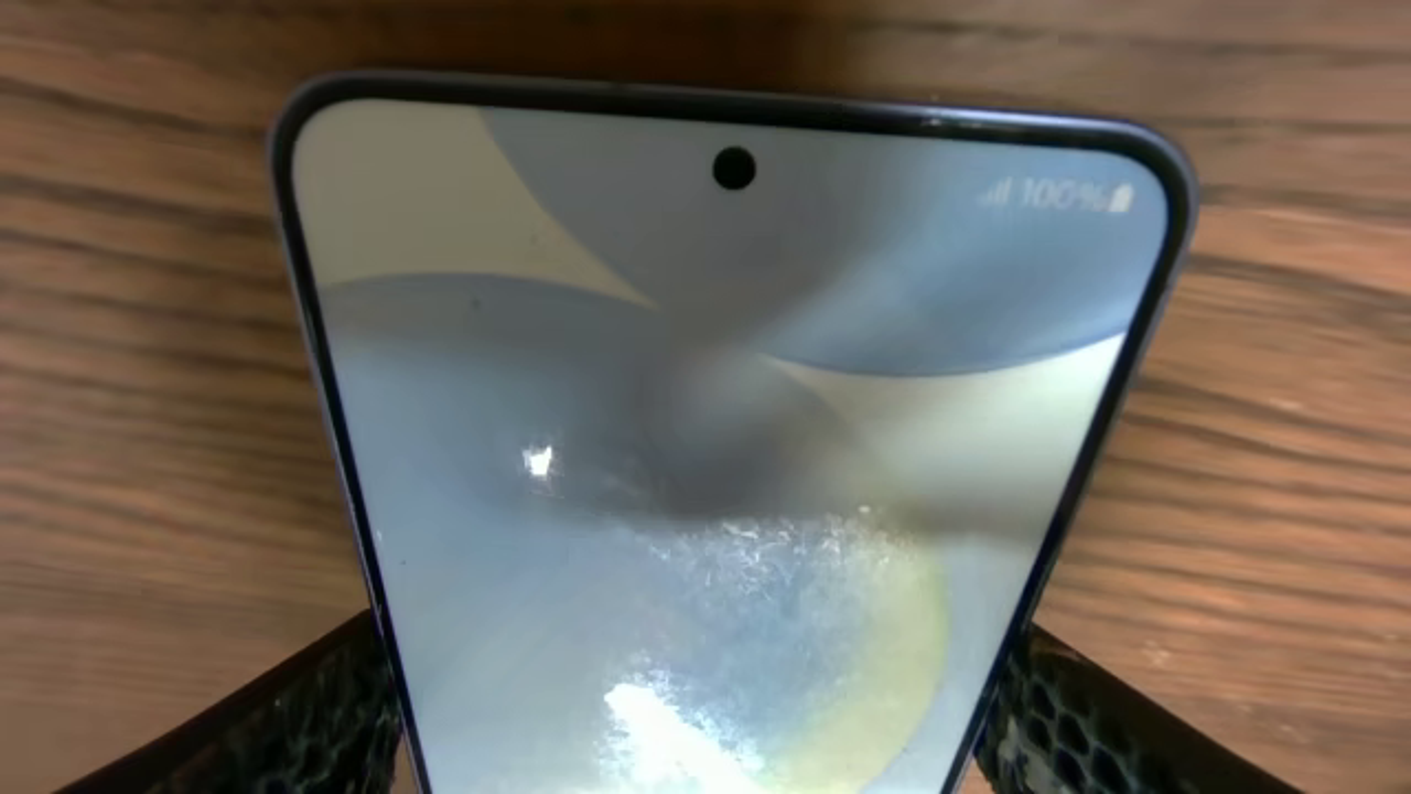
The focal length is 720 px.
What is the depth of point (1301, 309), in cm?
7.5
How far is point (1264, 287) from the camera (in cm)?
7.4
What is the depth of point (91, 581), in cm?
10.4
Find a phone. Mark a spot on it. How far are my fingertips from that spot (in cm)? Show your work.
Where the fingertips would meet: at (700, 652), depth ≈ 9.5 cm
Phone: at (728, 331), depth ≈ 6.4 cm
Ahead = object depth − fingertip depth = 6.4 − 9.5 = -3.1 cm
Right of the fingertips ≈ 0.3 cm
Down from the fingertips ≈ -4.0 cm
Distance = √(ahead² + right² + down²) = √((-3.1)² + 0.3² + (-4.0)²) = 5.1 cm
